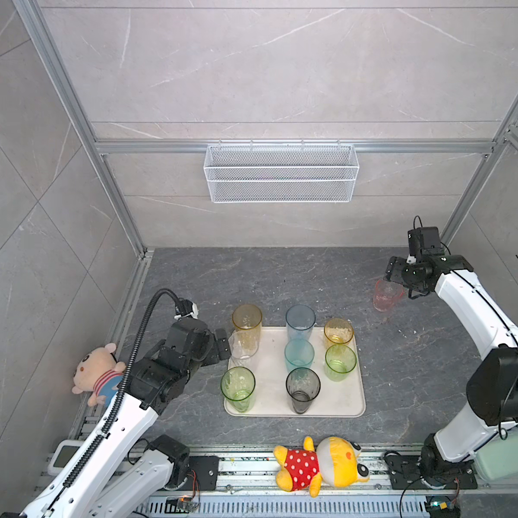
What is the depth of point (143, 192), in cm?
108.1
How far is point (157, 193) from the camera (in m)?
1.082
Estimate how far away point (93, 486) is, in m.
0.418
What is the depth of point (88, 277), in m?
0.936
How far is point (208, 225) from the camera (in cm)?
118.9
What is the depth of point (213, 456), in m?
0.771
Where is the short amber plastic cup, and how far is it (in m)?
(337, 332), 0.971 m
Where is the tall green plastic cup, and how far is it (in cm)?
(238, 389), 85.1 cm
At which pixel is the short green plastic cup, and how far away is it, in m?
(339, 359), 0.919 m
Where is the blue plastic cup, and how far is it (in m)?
(301, 317), 0.903 m
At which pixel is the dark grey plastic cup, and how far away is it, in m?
(303, 385), 0.719 m
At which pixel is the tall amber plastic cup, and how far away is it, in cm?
(244, 314), 87.4 cm
